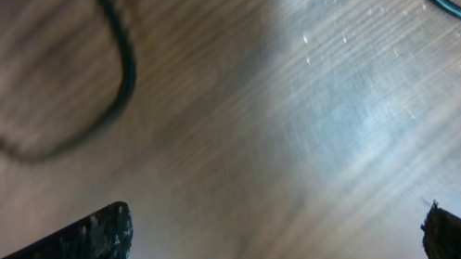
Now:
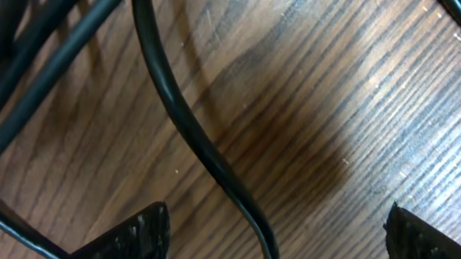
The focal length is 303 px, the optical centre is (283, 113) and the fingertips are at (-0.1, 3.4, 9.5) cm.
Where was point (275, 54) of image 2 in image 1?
out of view
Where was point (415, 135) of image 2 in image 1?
[321, 9]
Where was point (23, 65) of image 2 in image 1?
out of view
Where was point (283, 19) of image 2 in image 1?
out of view
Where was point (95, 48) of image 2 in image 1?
out of view
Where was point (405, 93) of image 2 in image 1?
out of view
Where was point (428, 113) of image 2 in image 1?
out of view
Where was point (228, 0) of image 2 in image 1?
out of view
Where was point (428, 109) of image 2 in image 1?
out of view
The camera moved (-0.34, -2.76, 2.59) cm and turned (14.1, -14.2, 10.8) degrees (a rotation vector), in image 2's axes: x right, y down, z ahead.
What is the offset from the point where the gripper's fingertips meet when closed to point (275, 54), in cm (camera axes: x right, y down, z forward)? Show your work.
Match in image 1: out of view, so can't triangulate
Depth ~ 10.7 cm
Right of the camera = (x - centre x) * depth / focal length = (275 - 283) * 10.7 / 303 = -0.3 cm
Down from the camera = (y - centre y) * depth / focal length = (54 - 113) * 10.7 / 303 = -2.1 cm
Offset = (right, down, depth) - fingertips = (-0.3, -2.1, 10.7) - (-0.1, 3.4, 9.5) = (-0.2, -5.5, 1.2) cm
Would the fingertips close on that exact spot? no
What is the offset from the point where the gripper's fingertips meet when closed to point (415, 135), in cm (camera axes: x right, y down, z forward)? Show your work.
Match in image 1: (321, 9)
Lens distortion: small
Corrected for the turn = (321, 9) rotated by (-14.1, 14.2, -10.8) degrees = (383, 72)
Shift in y = 72 - 135 = -63 px
Pixels from centre = 72 - 113 = -41 px
Depth = (focal length * move down - pixels from centre * move ahead) / shift = (303 * (-2.76) - (-41) * 2.59) / (-63) = (-836.28 - (-106.19)) / (-63) = -730.09 / (-63) = 11.6 cm
Right of the camera = (x - centre x) * depth / focal length = (415 - 283) * 11.6 / 303 = 5.1 cm
Down from the camera = (y - centre y) * depth / focal length = (135 - 113) * 11.6 / 303 = 0.8 cm
Offset = (right, down, depth) - fingertips = (5.1, 0.8, 11.6) - (-0.1, 3.4, 9.5) = (5.2, -2.6, 2.1) cm
Would the fingertips close on that exact spot? no
